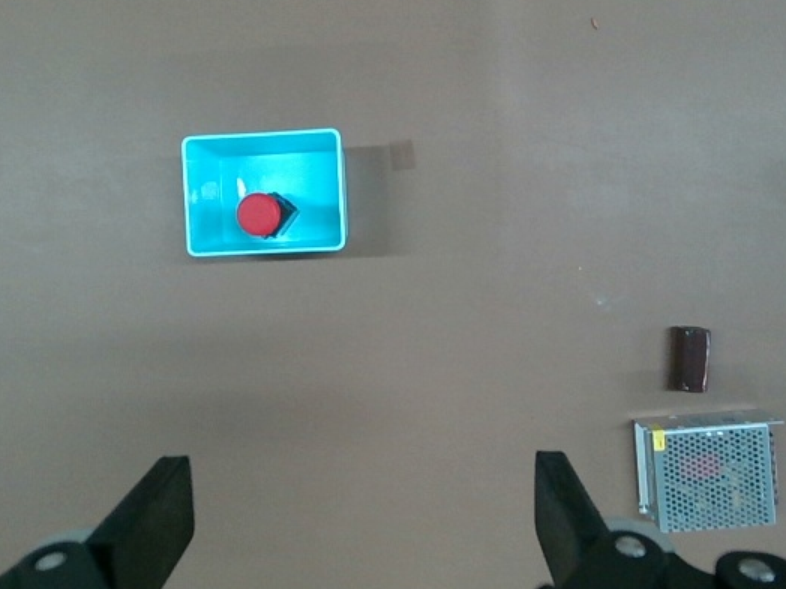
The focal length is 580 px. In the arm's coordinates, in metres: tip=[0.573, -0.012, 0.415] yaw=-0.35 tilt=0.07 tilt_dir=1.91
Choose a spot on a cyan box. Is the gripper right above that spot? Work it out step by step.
Cyan box: at (192, 200)
Going straight down, the gripper lands at: (414, 296)
Error right in the picture ~ -0.198 m
Error up in the picture ~ 0.098 m
Picture right, in the arm's axes = (cos(yaw), sin(yaw)) = (cos(-0.35), sin(-0.35)) = (0.939, -0.343)
Picture up, in the arm's axes = (-sin(yaw), cos(yaw)) = (0.343, 0.939)
Move = error right * picture right + error up * picture up = -0.198 * (0.939, -0.343) + 0.098 * (0.343, 0.939) = (-0.152, 0.160) m
Target = tip + move = (0.573, -0.012) + (-0.152, 0.160) = (0.421, 0.148) m
Length of the move = sqrt((-0.152)**2 + 0.160**2) = 0.221 m
Lined up (within 0.02 m)? 0.221 >= 0.02, so no
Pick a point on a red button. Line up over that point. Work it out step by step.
Red button: at (260, 215)
Going straight down, the gripper lands at: (414, 296)
Error right in the picture ~ -0.130 m
Error up in the picture ~ 0.082 m
Picture right, in the arm's axes = (cos(yaw), sin(yaw)) = (cos(-0.35), sin(-0.35)) = (0.939, -0.343)
Picture up, in the arm's axes = (-sin(yaw), cos(yaw)) = (0.343, 0.939)
Move = error right * picture right + error up * picture up = -0.130 * (0.939, -0.343) + 0.082 * (0.343, 0.939) = (-0.094, 0.122) m
Target = tip + move = (0.573, -0.012) + (-0.094, 0.122) = (0.479, 0.110) m
Length of the move = sqrt((-0.094)**2 + 0.122**2) = 0.154 m
Lined up before moving (within 0.02 m)? 0.154 >= 0.02, so no
